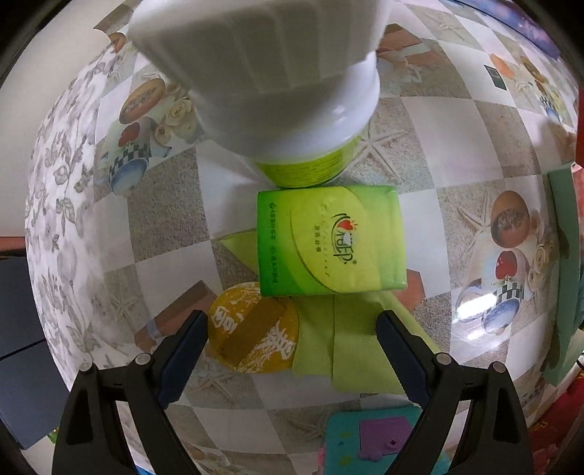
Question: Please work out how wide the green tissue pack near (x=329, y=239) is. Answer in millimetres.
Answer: 41 mm.

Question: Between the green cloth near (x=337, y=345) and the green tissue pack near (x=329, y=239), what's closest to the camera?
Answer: The green tissue pack.

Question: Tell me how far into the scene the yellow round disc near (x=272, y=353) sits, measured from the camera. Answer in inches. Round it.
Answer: 4 in.

